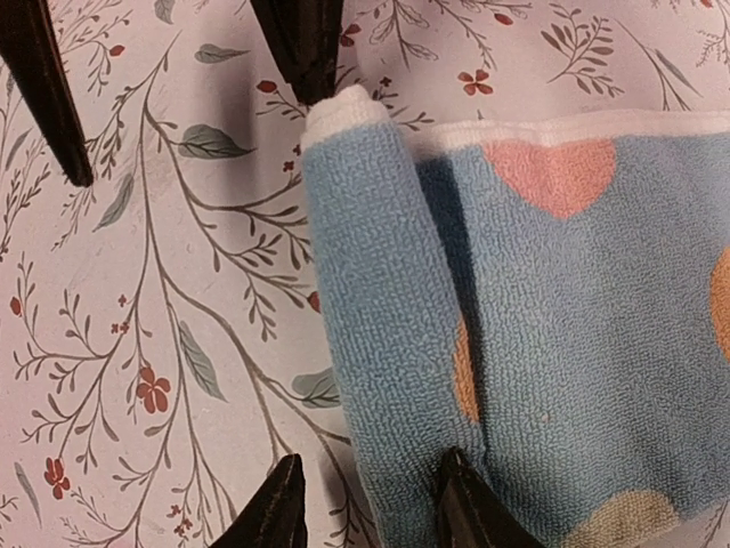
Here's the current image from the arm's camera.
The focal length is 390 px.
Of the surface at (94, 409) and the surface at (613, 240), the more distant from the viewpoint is the surface at (94, 409).
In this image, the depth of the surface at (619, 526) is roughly 7.5 centimetres.
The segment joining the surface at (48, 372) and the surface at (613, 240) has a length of 20.6 centimetres.
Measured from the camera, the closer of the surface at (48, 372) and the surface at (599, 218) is the surface at (599, 218).
